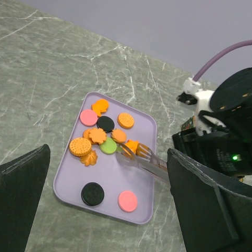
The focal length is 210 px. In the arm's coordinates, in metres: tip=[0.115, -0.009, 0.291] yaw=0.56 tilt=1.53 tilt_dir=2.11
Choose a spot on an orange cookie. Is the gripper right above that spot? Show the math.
Orange cookie: at (132, 146)
Where the gripper would land: (44, 225)
Gap right in the picture ≈ 0.168 m
Gap up in the picture ≈ 0.193 m
Picture right, in the arm's axes = (cos(yaw), sin(yaw)) = (cos(0.56), sin(0.56)) = (0.847, 0.531)
Picture up, in the arm's axes = (-sin(yaw), cos(yaw)) = (-0.531, 0.847)
Move = gap right × picture right + gap up × picture up = 0.168 × (0.847, 0.531) + 0.193 × (-0.531, 0.847) = (0.040, 0.253) m
Goal = tip + move = (0.115, -0.009) + (0.040, 0.253) = (0.155, 0.244) m
Distance to move = √(0.040² + 0.253²) = 0.256 m
Lined up (within 0.02 m)? 0.256 ≥ 0.02, so no
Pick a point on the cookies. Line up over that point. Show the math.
Cookies: at (98, 136)
Where the gripper would land: (44, 225)
Gap right in the picture ≈ 0.078 m
Gap up in the picture ≈ 0.193 m
Picture right, in the arm's axes = (cos(yaw), sin(yaw)) = (cos(0.56), sin(0.56)) = (0.847, 0.531)
Picture up, in the arm's axes = (-sin(yaw), cos(yaw)) = (-0.531, 0.847)
Move = gap right × picture right + gap up × picture up = 0.078 × (0.847, 0.531) + 0.193 × (-0.531, 0.847) = (-0.036, 0.205) m
Goal = tip + move = (0.115, -0.009) + (-0.036, 0.205) = (0.079, 0.196) m
Distance to move = √((-0.036)² + 0.205²) = 0.208 m
Lined up before the move (within 0.02 m)? 0.208 ≥ 0.02, so no
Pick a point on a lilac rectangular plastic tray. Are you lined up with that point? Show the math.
Lilac rectangular plastic tray: at (68, 179)
Where the gripper would land: (44, 225)
Gap right in the picture ≈ 0.029 m
Gap up in the picture ≈ 0.089 m
Picture right, in the arm's axes = (cos(yaw), sin(yaw)) = (cos(0.56), sin(0.56)) = (0.847, 0.531)
Picture up, in the arm's axes = (-sin(yaw), cos(yaw)) = (-0.531, 0.847)
Move = gap right × picture right + gap up × picture up = 0.029 × (0.847, 0.531) + 0.089 × (-0.531, 0.847) = (-0.023, 0.091) m
Goal = tip + move = (0.115, -0.009) + (-0.023, 0.091) = (0.092, 0.082) m
Distance to move = √((-0.023)² + 0.091²) = 0.094 m
Lined up (within 0.02 m)? 0.094 ≥ 0.02, so no
